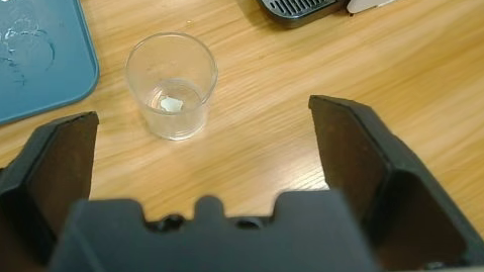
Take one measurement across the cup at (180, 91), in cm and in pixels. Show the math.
Actual span ≈ 9.6 cm
Opposite edges: (153, 36), (199, 129)
Span in the image = √((199 − 153)² + (129 − 36)²) = 104 px
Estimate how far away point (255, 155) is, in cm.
30.1
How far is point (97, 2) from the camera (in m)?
0.345
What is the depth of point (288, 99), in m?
0.320
